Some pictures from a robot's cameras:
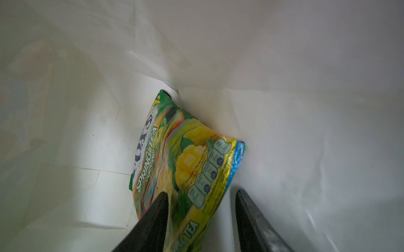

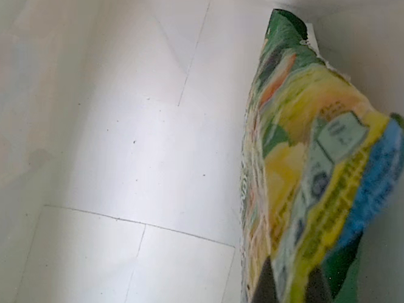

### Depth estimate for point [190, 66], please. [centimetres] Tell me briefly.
Around 25.8 cm.

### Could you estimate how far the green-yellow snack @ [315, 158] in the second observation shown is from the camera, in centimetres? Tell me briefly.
Its depth is about 9.0 cm.

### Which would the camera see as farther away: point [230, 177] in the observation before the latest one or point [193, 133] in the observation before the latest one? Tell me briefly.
That would be point [193, 133] in the observation before the latest one.

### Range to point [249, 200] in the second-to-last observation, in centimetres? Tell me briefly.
Approximately 8.0 cm.

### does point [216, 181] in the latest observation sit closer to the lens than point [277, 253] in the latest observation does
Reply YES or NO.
NO

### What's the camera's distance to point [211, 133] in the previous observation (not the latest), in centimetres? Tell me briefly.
Looks like 9.7 cm.

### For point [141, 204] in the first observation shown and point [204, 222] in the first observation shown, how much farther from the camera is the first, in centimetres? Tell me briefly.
5.0 cm.

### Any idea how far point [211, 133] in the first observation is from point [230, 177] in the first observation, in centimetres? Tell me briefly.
Close to 2.8 cm.

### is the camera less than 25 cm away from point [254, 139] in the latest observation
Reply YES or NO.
YES

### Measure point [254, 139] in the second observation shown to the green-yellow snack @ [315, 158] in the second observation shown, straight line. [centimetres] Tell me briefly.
Roughly 3.1 cm.

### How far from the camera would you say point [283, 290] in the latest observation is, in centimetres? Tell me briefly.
Point [283, 290] in the latest observation sits about 8.5 cm away.

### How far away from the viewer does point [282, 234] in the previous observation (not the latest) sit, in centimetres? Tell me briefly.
Depth: 8.5 cm.

